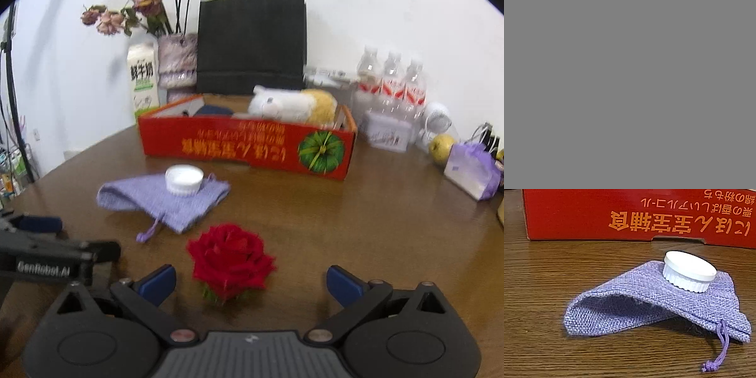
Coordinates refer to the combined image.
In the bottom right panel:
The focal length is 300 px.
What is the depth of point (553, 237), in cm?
30.6
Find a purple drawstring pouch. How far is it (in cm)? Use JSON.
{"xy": [654, 301], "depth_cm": 17.5}
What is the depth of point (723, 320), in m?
0.185
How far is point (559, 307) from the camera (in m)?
0.220
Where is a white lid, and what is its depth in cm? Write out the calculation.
Location: (689, 272)
Edge pixels: (664, 264), (713, 280)
Span in pixels = √((713 − 664)² + (280 − 264)²) = 52 px
Physical span ≈ 3.8 cm
Distance from the camera = focal length × physical span / span in pixels = 300 × 3.8 / 52 = 21.9 cm
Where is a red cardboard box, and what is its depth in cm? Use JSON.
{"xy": [662, 221], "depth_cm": 29.1}
